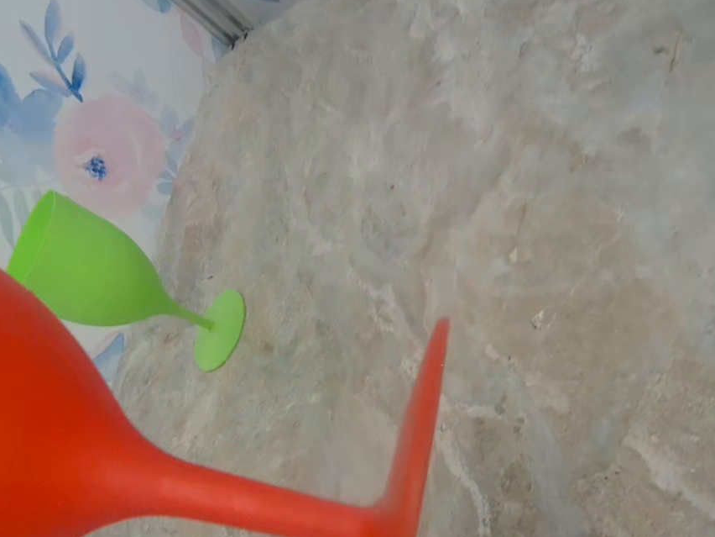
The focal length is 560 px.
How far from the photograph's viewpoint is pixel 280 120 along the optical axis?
1.951 ft

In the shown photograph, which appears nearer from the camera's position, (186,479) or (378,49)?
(186,479)

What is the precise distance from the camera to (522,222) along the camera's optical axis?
33.0 centimetres

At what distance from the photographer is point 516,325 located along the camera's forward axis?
0.999ft

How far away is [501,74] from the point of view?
15.51 inches

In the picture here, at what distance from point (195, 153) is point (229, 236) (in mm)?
187

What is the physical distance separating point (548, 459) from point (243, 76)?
0.575 metres

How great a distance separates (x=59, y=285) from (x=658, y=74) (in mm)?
393

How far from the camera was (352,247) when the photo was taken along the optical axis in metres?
0.432

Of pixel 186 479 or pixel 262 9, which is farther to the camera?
pixel 262 9

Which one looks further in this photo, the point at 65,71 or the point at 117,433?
the point at 65,71

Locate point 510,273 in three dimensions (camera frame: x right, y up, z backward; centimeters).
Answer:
(8.6, -0.5, -32.1)

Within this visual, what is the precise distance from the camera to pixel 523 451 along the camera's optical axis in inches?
10.65

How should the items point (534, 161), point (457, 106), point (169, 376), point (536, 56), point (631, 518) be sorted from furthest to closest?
point (169, 376)
point (457, 106)
point (536, 56)
point (534, 161)
point (631, 518)

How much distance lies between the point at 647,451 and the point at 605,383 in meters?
0.035

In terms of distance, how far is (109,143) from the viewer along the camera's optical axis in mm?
713

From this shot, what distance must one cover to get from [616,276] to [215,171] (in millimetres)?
489

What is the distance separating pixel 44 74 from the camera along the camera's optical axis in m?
0.673

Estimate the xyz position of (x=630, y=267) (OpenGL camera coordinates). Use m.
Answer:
(0.132, -0.001, -0.274)

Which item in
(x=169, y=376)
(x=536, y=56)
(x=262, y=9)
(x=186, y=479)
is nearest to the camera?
(x=186, y=479)

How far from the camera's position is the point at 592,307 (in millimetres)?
279

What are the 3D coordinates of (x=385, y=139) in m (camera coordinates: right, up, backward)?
(0.022, 0.089, -0.455)

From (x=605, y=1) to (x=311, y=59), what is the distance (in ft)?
1.025
